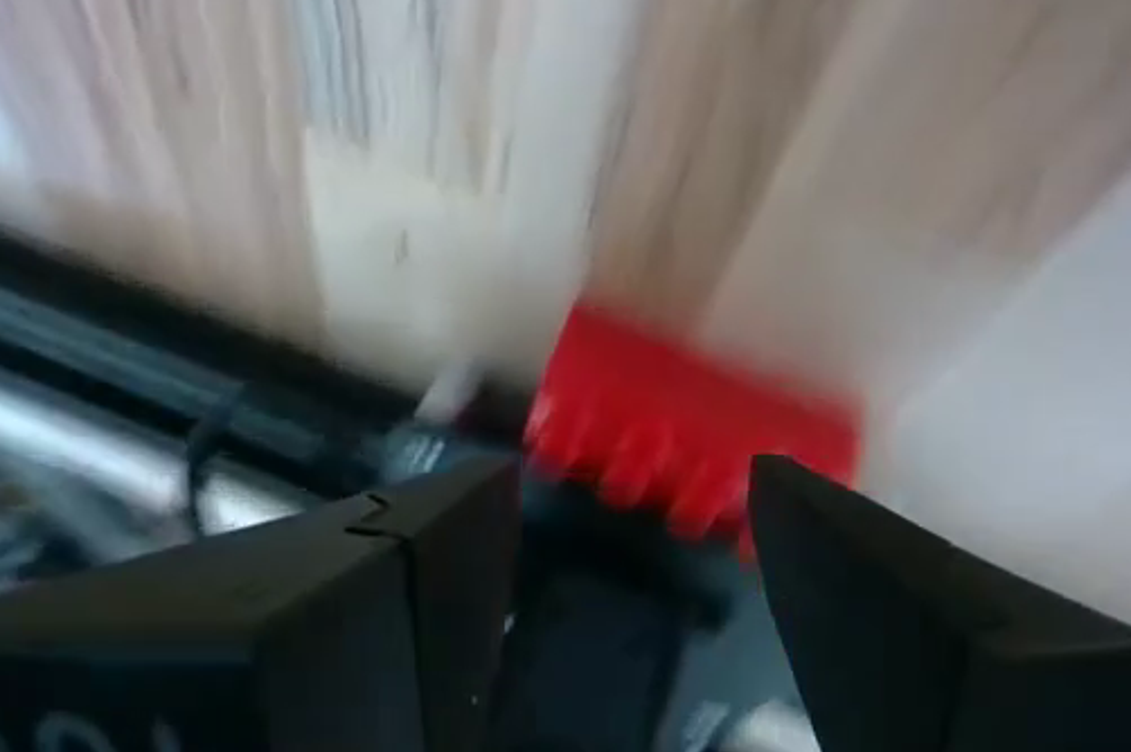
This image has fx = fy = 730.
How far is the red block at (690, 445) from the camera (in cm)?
15.0
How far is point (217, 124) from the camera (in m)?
0.147
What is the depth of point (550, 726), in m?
0.156
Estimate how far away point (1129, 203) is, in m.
0.101
